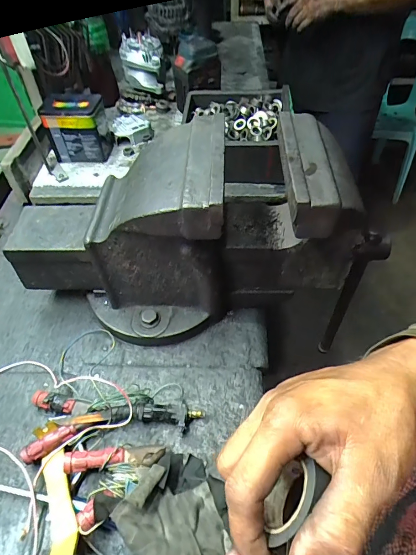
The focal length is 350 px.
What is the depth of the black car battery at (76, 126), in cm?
83.8
